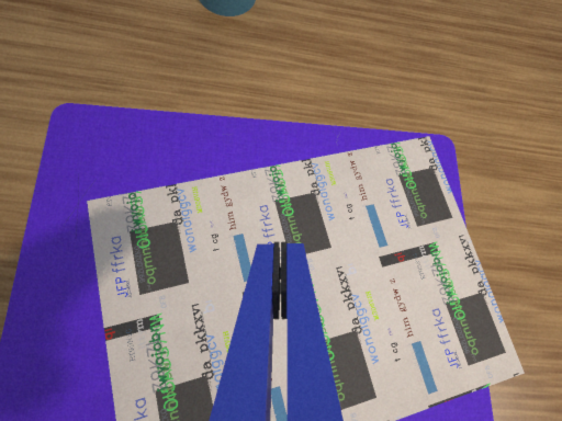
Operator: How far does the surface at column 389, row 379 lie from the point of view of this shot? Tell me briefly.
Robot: Close to 26.5 cm.
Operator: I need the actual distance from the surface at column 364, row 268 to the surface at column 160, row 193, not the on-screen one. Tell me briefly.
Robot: Straight line: 17.2 cm.
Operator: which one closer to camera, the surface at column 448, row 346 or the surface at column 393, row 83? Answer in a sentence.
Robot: The nearer one is the surface at column 448, row 346.
